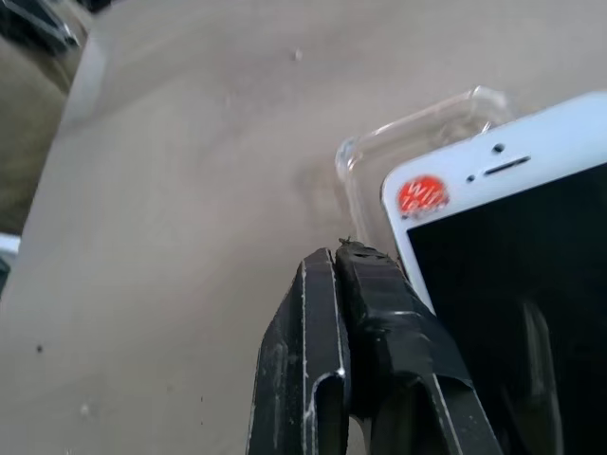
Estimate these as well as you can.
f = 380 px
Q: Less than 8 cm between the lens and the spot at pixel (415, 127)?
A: no
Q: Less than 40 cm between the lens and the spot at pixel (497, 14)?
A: yes
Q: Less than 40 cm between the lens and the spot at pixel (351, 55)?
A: yes
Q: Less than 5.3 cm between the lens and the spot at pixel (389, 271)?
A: no
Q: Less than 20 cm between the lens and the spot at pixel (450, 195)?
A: yes
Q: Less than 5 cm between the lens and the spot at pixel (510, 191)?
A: no
